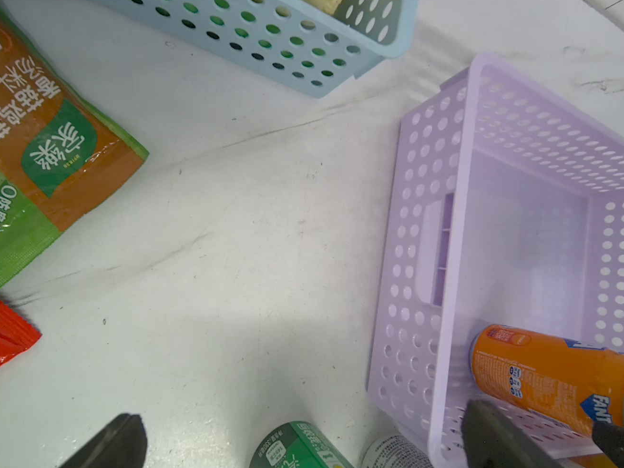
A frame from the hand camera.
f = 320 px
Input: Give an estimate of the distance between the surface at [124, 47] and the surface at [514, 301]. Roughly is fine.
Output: 41 cm.
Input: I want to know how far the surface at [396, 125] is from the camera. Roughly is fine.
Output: 29 cm.
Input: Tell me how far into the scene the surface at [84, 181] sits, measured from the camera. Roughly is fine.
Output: 17 cm.
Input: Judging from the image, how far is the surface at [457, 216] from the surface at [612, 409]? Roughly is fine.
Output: 16 cm.
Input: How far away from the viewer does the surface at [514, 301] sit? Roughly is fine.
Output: 36 cm.
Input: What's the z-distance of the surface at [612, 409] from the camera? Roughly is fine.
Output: 23 cm.
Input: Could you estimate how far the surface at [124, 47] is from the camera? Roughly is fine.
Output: 19 cm.
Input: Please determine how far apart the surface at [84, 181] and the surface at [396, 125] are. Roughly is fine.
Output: 24 cm.
